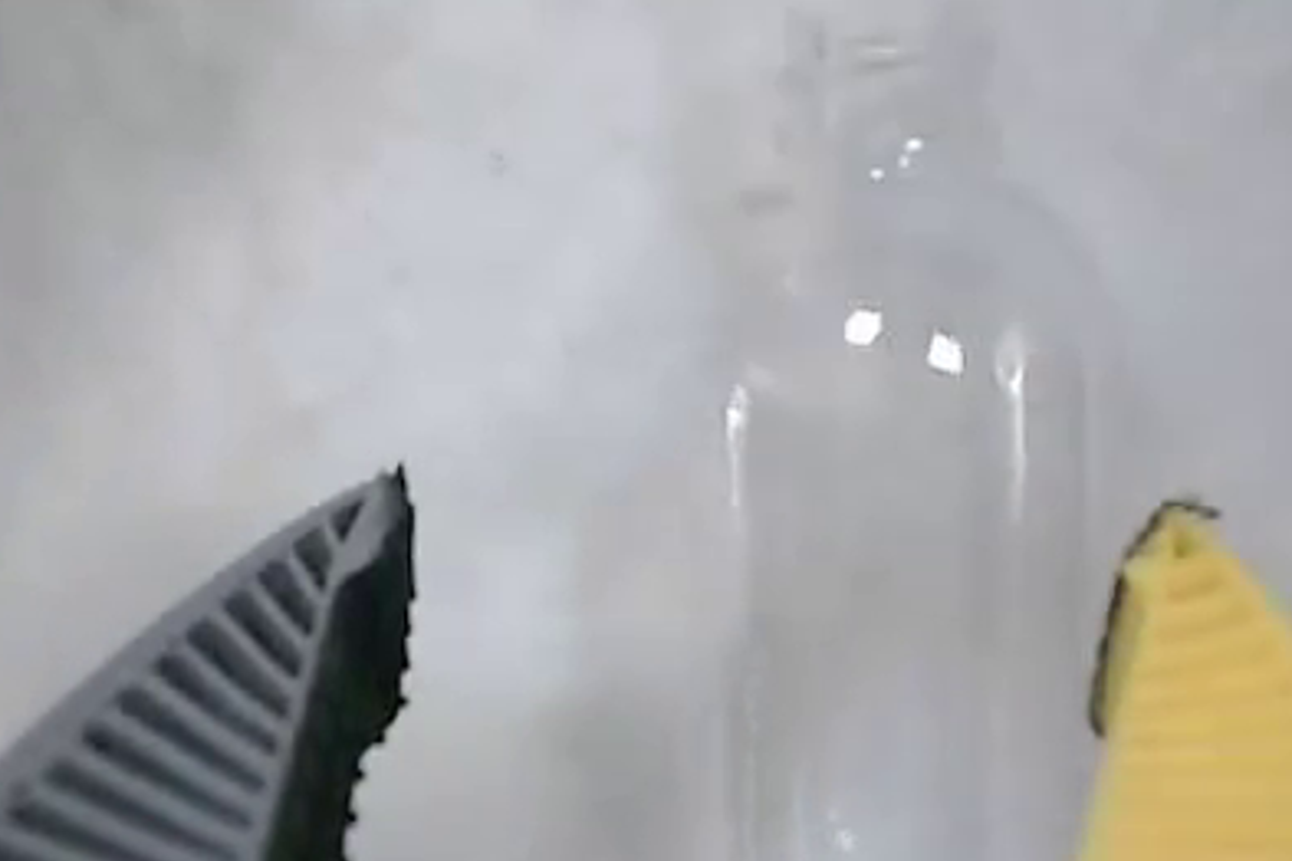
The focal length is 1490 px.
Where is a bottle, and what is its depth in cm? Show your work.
Position in the image: (912, 395)
Edges: (745, 561), (1087, 557)
Apparent size = sqrt((1087 - 745)^2 + (561 - 557)^2) = 342 px
Real size: about 3.5 cm
Depth = focal length * real size / apparent size = 1490 * 3.5 / 342 = 15.2 cm
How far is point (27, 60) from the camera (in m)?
0.160
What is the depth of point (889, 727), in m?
0.165
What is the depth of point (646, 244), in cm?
15.6
